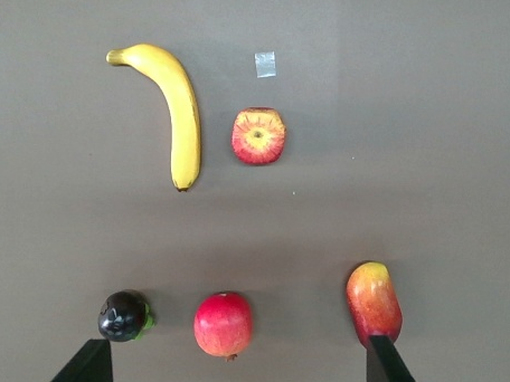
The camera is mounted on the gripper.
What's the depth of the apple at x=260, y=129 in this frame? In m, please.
About 0.502 m
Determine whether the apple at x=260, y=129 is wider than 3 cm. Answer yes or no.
Yes
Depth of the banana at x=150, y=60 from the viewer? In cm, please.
About 51.3 cm
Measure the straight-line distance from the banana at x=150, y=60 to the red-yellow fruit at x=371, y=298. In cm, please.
About 39.7 cm
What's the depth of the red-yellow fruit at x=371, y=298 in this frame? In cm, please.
About 54.1 cm
